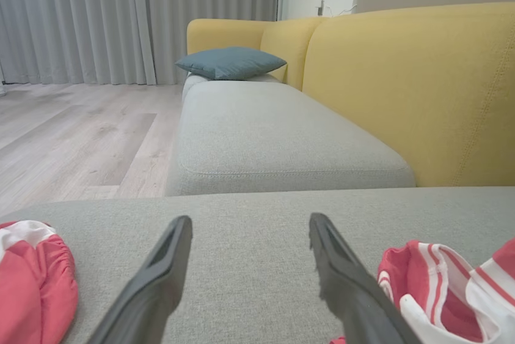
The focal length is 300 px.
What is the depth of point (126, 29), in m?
3.199
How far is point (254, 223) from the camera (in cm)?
36.9
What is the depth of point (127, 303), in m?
0.072
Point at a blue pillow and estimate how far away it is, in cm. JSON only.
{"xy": [230, 62], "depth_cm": 159.5}
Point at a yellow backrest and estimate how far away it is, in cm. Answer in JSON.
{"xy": [456, 86], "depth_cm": 61.1}
